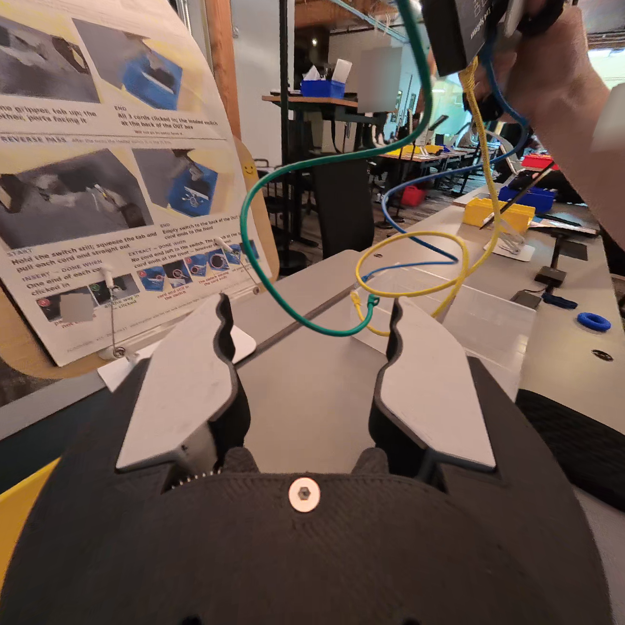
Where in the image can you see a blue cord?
(509, 155)

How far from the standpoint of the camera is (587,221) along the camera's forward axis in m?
1.486

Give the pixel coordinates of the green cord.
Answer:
[245,211]

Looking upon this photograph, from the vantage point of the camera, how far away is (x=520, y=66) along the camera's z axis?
0.275 metres

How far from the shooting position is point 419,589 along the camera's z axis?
0.040 m

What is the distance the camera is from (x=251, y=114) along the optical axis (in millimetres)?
4508

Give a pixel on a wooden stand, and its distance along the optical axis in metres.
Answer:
(266,231), 0.433 metres

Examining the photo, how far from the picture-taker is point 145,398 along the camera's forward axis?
0.073 metres

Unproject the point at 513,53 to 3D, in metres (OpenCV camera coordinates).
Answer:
(0.197, -0.254, 0.257)

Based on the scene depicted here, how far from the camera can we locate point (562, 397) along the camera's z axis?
45.4cm

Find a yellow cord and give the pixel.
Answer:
(495, 202)

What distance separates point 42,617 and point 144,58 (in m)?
0.444

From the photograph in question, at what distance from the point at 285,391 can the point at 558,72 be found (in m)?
0.498

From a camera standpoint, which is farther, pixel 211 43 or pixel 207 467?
pixel 211 43

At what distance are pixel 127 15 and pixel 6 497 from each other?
488mm

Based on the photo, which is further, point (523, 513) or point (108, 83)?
point (108, 83)

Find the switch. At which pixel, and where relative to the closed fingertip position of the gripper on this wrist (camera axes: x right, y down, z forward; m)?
(456, 30), offset (0.119, -0.222, 0.071)

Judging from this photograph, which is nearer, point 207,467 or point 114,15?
point 207,467

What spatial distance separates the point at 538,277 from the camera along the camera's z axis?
2.919 feet

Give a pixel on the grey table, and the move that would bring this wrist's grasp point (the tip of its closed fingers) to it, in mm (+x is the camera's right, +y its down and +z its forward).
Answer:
[304, 389], offset (-13, 136, 289)

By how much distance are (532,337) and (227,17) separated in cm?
318.0

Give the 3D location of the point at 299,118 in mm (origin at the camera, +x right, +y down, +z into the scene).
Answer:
(-111, -1666, 2254)

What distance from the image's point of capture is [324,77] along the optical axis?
1960 mm
